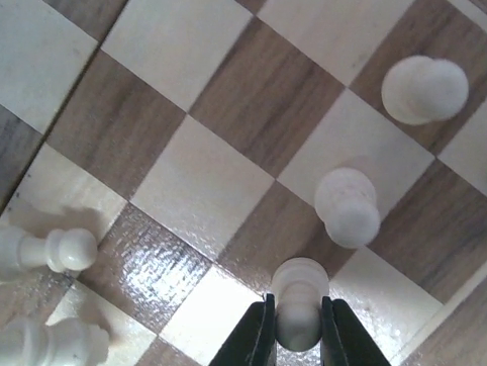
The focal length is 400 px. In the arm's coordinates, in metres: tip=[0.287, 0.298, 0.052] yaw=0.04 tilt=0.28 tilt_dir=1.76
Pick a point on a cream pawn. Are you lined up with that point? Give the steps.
Cream pawn: pixel (299, 295)
Going straight down, the gripper lands at: (298, 320)
Offset right in the picture ≈ 0.000 m
Offset up in the picture ≈ 0.008 m
Picture right, in the arm's axes = (cos(yaw), sin(yaw)) = (cos(0.04), sin(0.04)) = (0.999, 0.040)
Picture up, in the arm's axes = (-sin(yaw), cos(yaw)) = (-0.040, 0.999)
Move = offset right · picture right + offset up · picture up = 0.000 · (0.999, 0.040) + 0.008 · (-0.040, 0.999) = (0.000, 0.008) m
Goal = tip + move = (0.287, 0.298) + (0.000, 0.008) = (0.287, 0.306) m
Distance to move = √(0.000² + 0.008²) = 0.008 m
Lined up (within 0.02 m)? 0.008 < 0.02, so yes
